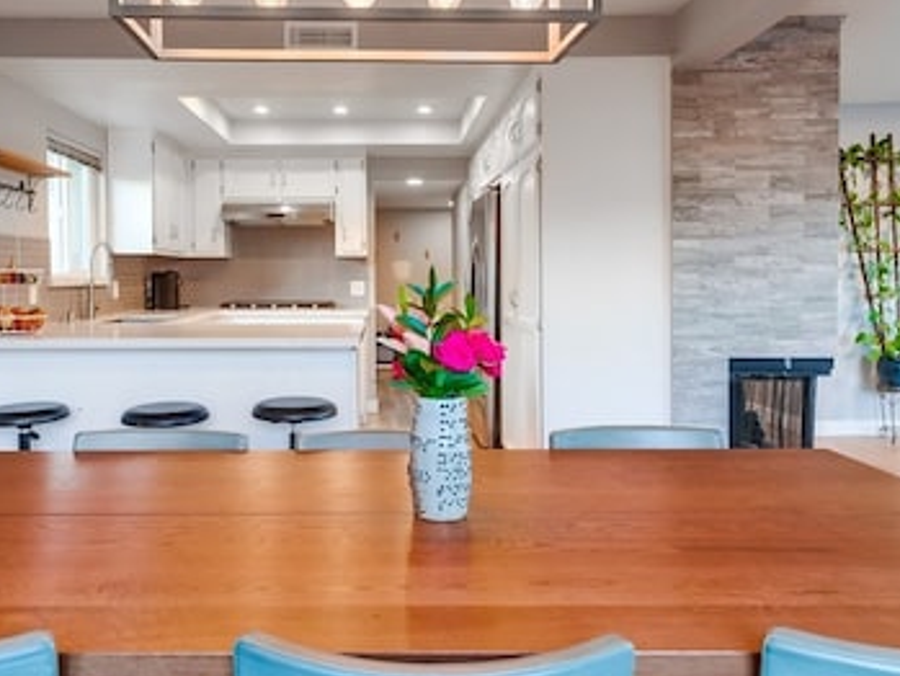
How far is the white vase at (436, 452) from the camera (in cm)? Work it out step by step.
Edge pixels: (440, 398), (440, 523)
True size ≈ 22.8 cm
Size in the image = 523 − 398 = 125 px
Focal length ≈ 760 px
Depth = focal length × true size / size in the image = 760 × 22.8 / 125 = 138.6 cm
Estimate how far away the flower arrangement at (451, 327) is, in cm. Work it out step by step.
Edge pixels: (432, 266), (432, 399)
True size ≈ 23.9 cm
Size in the image = 399 − 266 = 133 px
Depth = focal length × true size / size in the image = 760 × 23.9 / 133 = 136.6 cm
